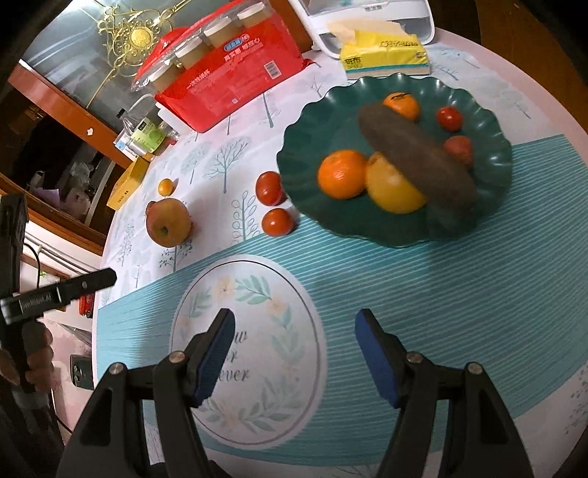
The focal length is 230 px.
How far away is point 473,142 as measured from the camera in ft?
0.489

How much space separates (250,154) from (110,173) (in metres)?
1.657

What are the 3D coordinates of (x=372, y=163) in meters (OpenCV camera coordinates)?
(0.057, -0.065, 0.149)

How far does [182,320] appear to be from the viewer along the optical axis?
0.244 metres

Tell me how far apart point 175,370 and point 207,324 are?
0.562 ft

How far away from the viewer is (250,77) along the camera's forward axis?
0.335 m

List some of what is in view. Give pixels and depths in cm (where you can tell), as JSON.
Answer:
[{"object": "yellow fruit", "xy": [393, 191], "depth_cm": 14.0}, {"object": "long brown fruit", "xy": [415, 162], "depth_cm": 10.2}, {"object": "yellow tissue pack", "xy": [386, 52]}, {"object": "red-yellow apple", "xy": [168, 223], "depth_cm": 25.5}, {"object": "dark green plate", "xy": [316, 121], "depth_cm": 24.1}]

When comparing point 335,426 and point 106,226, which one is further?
point 106,226

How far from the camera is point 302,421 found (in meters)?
0.146

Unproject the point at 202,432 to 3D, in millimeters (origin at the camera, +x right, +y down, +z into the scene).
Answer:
(-105, 203, 177)

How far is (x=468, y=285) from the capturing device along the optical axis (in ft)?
0.425

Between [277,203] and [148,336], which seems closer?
[277,203]

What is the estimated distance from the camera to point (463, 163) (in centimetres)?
13.8

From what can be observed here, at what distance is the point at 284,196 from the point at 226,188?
110 millimetres

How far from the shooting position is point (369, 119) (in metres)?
0.131

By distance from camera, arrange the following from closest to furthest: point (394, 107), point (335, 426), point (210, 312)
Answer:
point (335, 426) < point (394, 107) < point (210, 312)

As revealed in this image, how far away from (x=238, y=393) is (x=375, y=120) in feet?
0.834

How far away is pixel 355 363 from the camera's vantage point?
0.149 metres
